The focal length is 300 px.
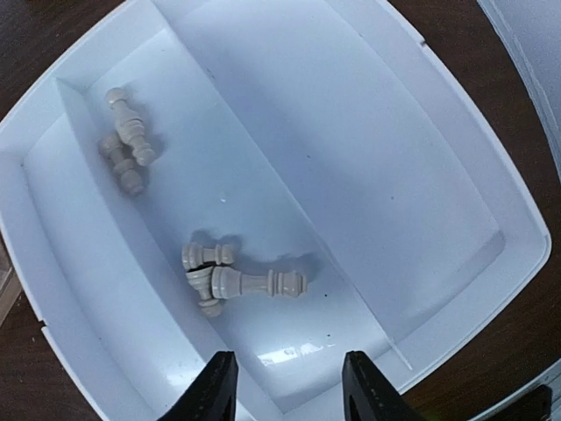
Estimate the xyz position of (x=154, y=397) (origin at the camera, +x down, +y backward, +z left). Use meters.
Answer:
(0.126, -0.157, 0.087)

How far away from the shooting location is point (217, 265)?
0.505 feet

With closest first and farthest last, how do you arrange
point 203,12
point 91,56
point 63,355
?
point 63,355, point 91,56, point 203,12

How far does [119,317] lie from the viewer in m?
0.161

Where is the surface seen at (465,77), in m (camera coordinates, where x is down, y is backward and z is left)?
(-0.091, -0.167, -0.126)

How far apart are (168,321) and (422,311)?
15.1 centimetres

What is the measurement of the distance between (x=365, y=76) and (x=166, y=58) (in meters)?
0.129

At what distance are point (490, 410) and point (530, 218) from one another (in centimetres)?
15.1

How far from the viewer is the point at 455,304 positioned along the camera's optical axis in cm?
14.8

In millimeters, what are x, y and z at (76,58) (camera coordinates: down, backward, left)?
(-97, -142, 134)

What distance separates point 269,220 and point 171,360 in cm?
10.8

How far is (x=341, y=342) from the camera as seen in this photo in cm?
15.6

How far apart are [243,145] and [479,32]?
20.3 cm

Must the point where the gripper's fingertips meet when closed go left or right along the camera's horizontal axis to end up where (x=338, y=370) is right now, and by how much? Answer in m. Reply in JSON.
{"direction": "right", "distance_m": 0.030}

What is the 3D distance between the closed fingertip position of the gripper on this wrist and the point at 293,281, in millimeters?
57

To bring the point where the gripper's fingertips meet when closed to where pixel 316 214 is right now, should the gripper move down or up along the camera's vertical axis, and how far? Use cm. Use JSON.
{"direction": "up", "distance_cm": 5.1}

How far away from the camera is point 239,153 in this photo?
0.165 metres

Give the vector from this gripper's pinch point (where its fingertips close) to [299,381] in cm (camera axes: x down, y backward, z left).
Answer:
(4.8, -6.3, -0.7)

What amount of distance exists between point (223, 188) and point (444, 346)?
14.6cm

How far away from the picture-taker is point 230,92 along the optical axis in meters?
0.168

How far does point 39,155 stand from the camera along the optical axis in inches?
6.69

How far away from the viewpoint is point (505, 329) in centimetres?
15.6

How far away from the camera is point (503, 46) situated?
0.168 meters

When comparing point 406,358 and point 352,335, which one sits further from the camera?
point 352,335

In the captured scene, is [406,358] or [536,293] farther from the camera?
[536,293]

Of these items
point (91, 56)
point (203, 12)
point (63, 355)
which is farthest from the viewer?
point (203, 12)
